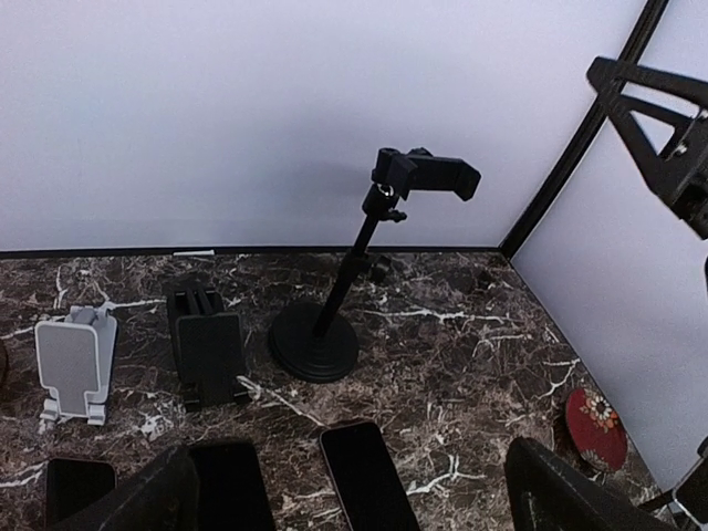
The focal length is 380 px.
How far are the gripper fingertips from the phone at (362,469)? Reply in plain English.
12 inches from the fingertips.
Which way should I jog the tool to line it up with the stand at (313,342), left or right? Reply in plain English.
From what I can see, left.
Give the along-axis distance from the fingertip plane to the small white holder at (74,345). Reply in plain English.
Estimated 6 inches.
How far should the end effector advance along its axis to be level with the stand at (313,342)? Reply in plain English.
About 12 inches, forward only.
